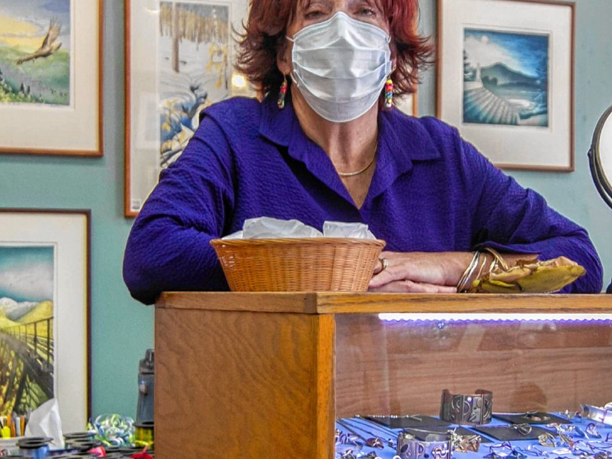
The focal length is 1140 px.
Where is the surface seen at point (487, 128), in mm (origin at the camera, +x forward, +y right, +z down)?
(4095, 656, -364)

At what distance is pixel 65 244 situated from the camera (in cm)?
363

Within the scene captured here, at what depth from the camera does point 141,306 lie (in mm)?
3707

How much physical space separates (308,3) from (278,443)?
1280 mm

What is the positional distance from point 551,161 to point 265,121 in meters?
1.93

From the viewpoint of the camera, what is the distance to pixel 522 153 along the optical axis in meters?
4.15

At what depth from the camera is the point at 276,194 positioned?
2.44 m

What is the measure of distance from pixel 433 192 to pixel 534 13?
1743mm

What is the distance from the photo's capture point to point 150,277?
2132 millimetres

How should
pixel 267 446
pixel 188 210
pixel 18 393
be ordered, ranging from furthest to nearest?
pixel 18 393 > pixel 188 210 > pixel 267 446

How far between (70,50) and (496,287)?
7.47ft

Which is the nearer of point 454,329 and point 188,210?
point 454,329

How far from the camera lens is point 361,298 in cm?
146

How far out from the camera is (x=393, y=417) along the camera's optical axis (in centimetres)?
156

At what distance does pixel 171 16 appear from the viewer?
147 inches

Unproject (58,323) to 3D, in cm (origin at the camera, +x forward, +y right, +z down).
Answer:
(364, -78, 30)

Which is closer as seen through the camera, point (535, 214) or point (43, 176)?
point (535, 214)

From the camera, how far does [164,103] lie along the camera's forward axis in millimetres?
3723

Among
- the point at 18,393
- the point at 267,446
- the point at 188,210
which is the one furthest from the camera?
the point at 18,393

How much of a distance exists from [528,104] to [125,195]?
1512 mm

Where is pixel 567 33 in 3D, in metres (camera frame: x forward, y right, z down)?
(4.22, 0.98, -0.73)

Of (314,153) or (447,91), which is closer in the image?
(314,153)

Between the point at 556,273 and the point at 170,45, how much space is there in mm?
2274
